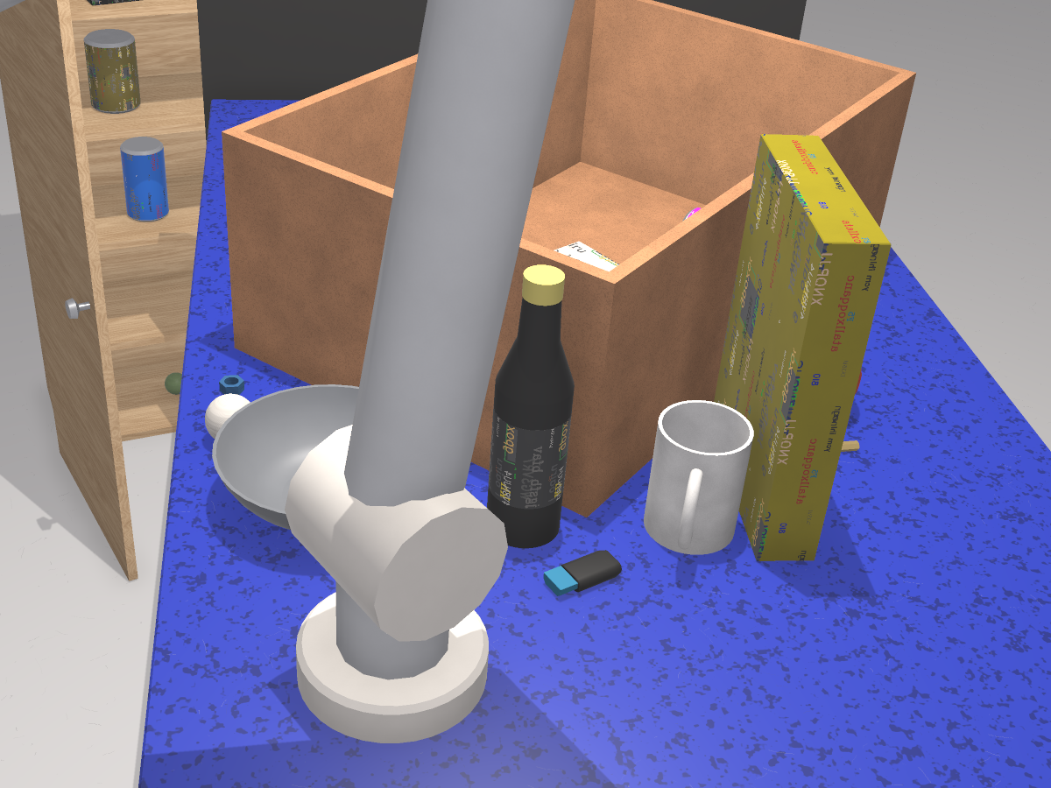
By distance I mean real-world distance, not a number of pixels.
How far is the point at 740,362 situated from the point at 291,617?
0.423m

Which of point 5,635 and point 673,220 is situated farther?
point 5,635

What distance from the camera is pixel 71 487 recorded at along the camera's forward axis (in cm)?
221.7

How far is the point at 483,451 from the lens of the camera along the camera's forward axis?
1.156 m

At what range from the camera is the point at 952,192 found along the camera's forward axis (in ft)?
11.242

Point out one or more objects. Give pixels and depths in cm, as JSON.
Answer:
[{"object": "nut", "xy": [231, 384], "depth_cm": 124.1}, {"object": "plug", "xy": [582, 573], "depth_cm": 104.2}]

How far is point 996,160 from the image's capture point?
361.5 centimetres

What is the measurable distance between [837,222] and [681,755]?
1.255ft

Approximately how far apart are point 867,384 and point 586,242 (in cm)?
36.8

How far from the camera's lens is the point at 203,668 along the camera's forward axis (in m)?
0.950

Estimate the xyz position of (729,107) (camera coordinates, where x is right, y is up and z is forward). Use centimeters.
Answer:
(23.2, 32.6, 154.8)

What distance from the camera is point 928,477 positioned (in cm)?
119.8

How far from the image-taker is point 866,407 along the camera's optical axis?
1.285 metres

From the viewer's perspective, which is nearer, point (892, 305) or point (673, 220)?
point (892, 305)

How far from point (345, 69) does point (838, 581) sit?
104.6cm

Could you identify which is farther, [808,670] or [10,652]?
[10,652]

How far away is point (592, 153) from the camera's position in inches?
66.36

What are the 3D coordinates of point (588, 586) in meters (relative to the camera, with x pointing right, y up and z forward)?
(0.048, -0.147, 1.039)
